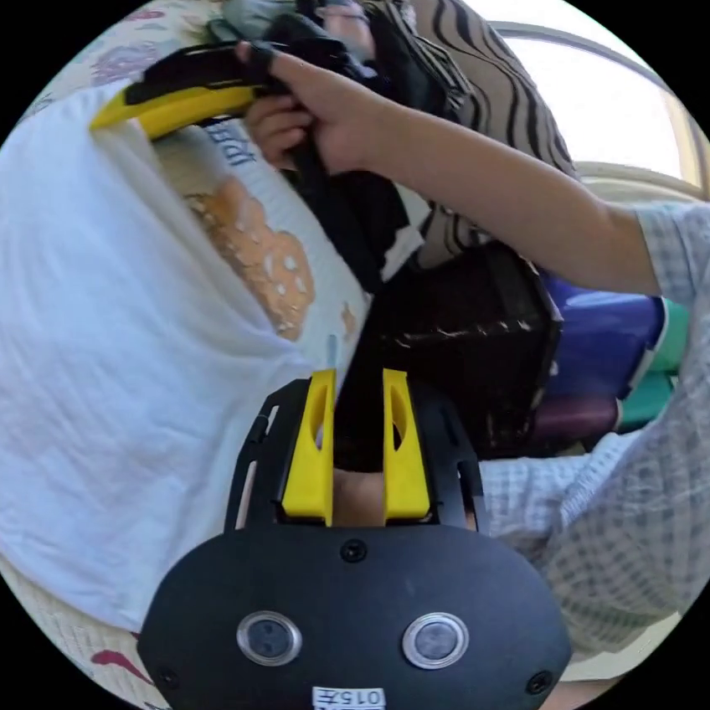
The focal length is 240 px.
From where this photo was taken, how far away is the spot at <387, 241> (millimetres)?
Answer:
around 475 millimetres
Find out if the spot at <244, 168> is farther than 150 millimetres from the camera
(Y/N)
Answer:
Y
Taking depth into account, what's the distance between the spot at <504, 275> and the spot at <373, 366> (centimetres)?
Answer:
around 31.0 centimetres
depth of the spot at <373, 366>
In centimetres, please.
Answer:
around 45.6 centimetres
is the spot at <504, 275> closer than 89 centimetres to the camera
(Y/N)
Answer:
Y
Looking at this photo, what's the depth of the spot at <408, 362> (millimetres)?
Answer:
around 438 millimetres
